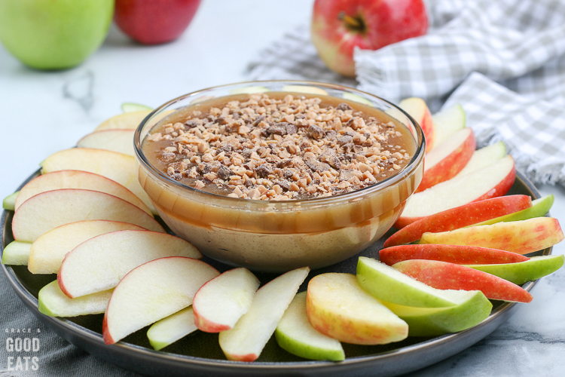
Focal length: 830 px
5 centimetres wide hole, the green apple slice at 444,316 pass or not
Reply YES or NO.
YES
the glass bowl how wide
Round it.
14 centimetres
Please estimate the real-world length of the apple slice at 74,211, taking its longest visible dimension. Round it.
8 centimetres
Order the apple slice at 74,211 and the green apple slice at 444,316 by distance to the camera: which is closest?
the green apple slice
